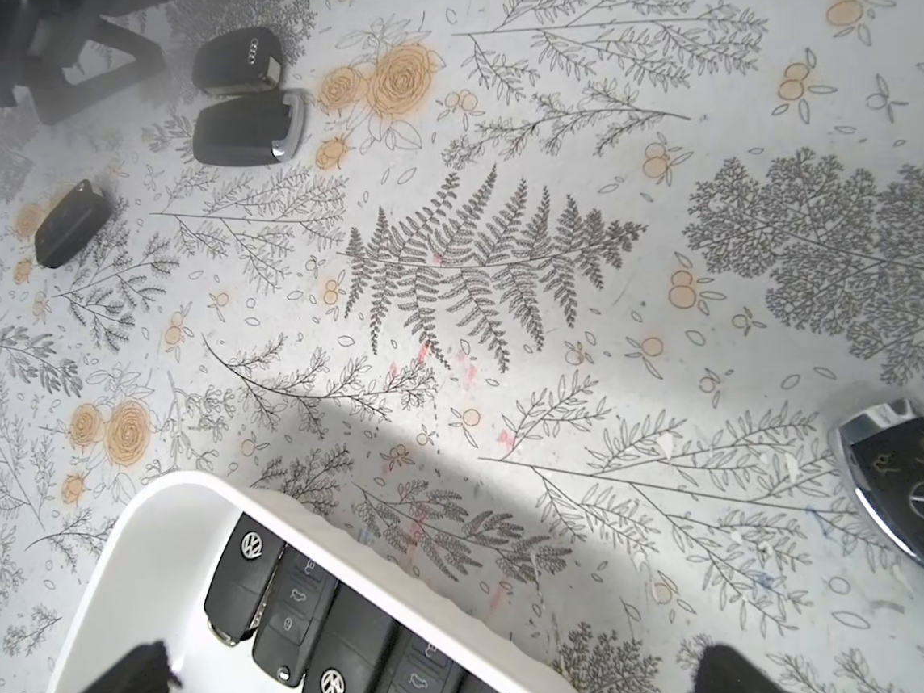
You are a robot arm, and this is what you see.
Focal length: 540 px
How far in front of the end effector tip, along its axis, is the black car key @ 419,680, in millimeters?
92 millimeters along the approach axis.
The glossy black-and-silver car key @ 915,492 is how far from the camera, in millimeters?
188 millimeters or so.
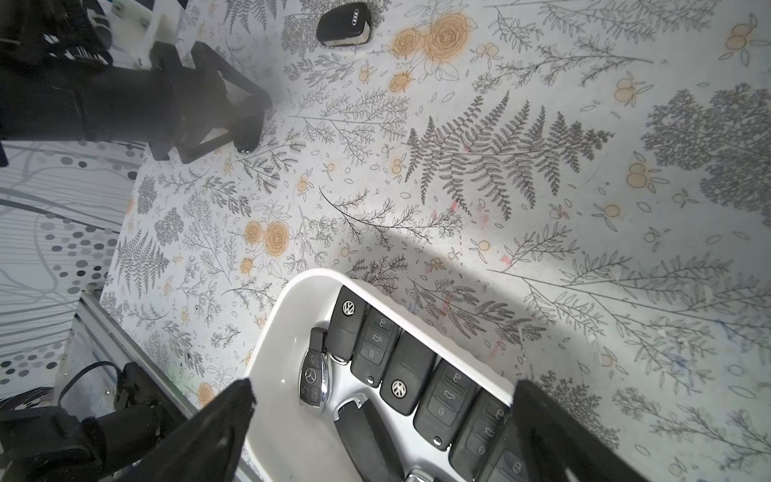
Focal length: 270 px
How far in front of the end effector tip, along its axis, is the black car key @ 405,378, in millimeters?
89 millimeters along the approach axis.
